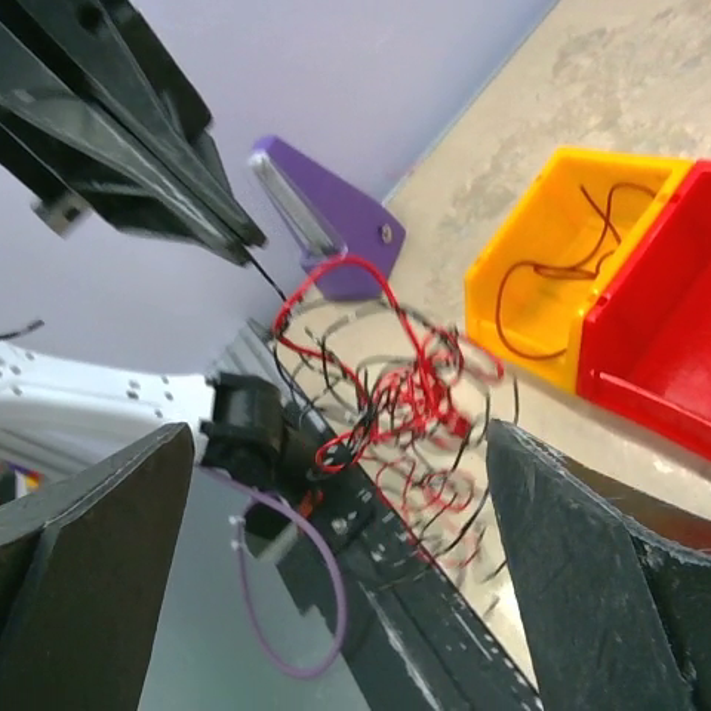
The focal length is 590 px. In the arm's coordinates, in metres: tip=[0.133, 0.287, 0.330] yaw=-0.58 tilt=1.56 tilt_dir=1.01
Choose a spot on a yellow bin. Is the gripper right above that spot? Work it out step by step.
Yellow bin: pixel (533, 282)
Where the gripper would land: (672, 656)
Error right in the image ≈ -0.011 m
Error up in the image ≈ 0.309 m
Image right, in the arm's axes = (cos(yaw), sin(yaw)) = (cos(-0.58), sin(-0.58)) = (0.836, -0.548)
Image up, in the arm's axes = (-sin(yaw), cos(yaw)) = (0.548, 0.836)
Move = error right × image right + error up × image up = -0.011 × (0.836, -0.548) + 0.309 × (0.548, 0.836) = (0.160, 0.264) m
Target = tip + move = (0.133, 0.287) + (0.160, 0.264) = (0.293, 0.551) m
Distance to move = √(0.160² + 0.264²) = 0.309 m
Lined up (within 0.02 m)? 0.309 ≥ 0.02, so no
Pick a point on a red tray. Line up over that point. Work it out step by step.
Red tray: pixel (692, 334)
Where the gripper would land: (672, 656)
Error right in the image ≈ 0.084 m
Error up in the image ≈ 0.206 m
Image right, in the arm's axes = (cos(yaw), sin(yaw)) = (cos(-0.58), sin(-0.58)) = (0.836, -0.548)
Image up, in the arm's axes = (-sin(yaw), cos(yaw)) = (0.548, 0.836)
Move = error right × image right + error up × image up = 0.084 × (0.836, -0.548) + 0.206 × (0.548, 0.836) = (0.183, 0.126) m
Target = tip + move = (0.133, 0.287) + (0.183, 0.126) = (0.316, 0.413) m
Distance to move = √(0.183² + 0.126²) = 0.222 m
Lined up already (within 0.02 m)? 0.222 ≥ 0.02, so no
